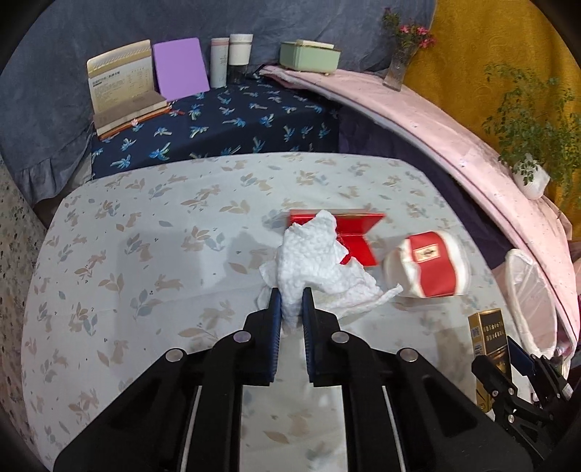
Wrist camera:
[INFO] estimated 3D distance, pixel (442, 165) to pixel (347, 151) (centimetres): 40.3
[INFO] estimated 3D distance, pixel (183, 203) to pixel (331, 105) (centimetres): 57.3
[INFO] estimated 3D distance, pixel (255, 343) to pixel (215, 104) (centimetres): 62.3
[INFO] foreground pick, pixel (442, 165) vs pixel (331, 105): pixel (442, 165)
[INFO] farther object (pixel (215, 104) | pixel (183, 203)): pixel (215, 104)
[INFO] camera range to pixel (254, 100) (centimetres): 55.9
